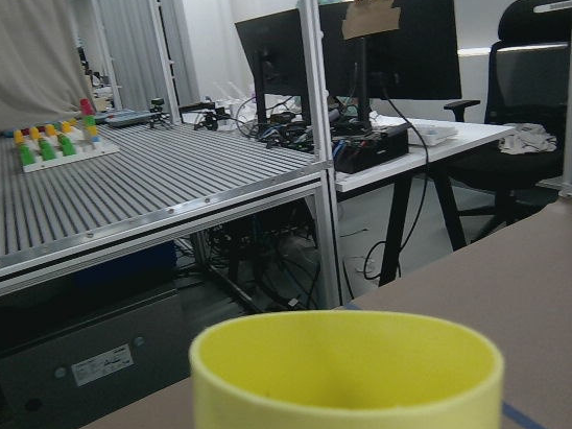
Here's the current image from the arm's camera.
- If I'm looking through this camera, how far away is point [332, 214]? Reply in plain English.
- 106.5 centimeters from the camera.
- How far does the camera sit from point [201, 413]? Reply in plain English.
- Around 10.9 centimeters.
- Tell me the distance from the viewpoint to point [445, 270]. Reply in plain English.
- The camera is 59.0 centimeters from point [445, 270].
